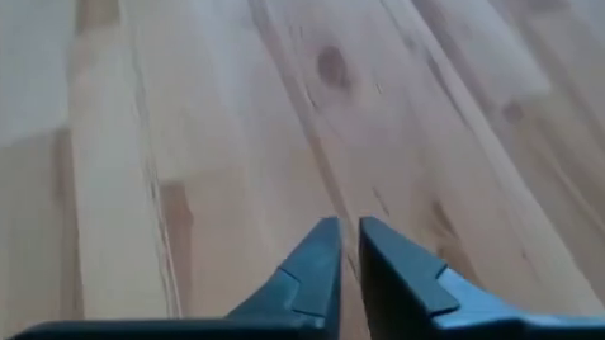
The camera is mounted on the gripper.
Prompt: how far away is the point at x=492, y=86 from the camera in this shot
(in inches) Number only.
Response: 8.9

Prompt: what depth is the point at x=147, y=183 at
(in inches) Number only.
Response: 8.6

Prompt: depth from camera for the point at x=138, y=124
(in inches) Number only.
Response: 9.3

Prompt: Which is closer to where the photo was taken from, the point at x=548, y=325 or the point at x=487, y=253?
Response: point at x=548, y=325

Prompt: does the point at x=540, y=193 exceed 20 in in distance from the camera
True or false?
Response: false

